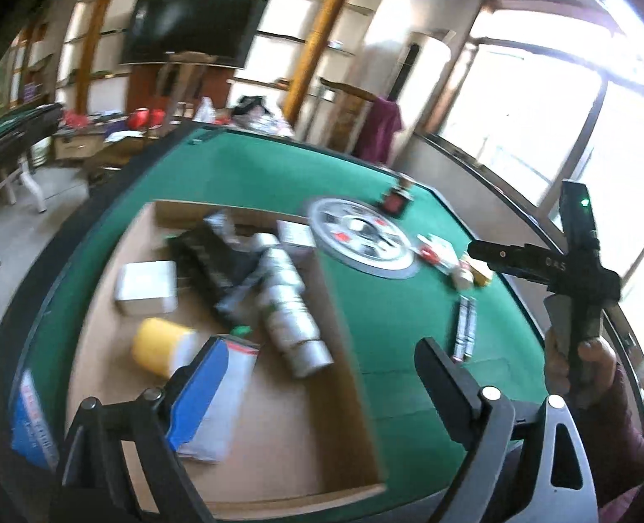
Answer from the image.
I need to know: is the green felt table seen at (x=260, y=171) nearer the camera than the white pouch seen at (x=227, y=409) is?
No.
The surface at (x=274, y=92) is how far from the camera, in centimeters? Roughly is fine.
185 cm.
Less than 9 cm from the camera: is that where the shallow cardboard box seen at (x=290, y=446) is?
No.
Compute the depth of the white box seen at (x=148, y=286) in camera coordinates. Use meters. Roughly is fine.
0.18 m.
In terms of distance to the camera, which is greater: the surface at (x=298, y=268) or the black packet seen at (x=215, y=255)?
The surface at (x=298, y=268).
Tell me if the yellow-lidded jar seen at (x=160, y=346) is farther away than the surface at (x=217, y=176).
No.
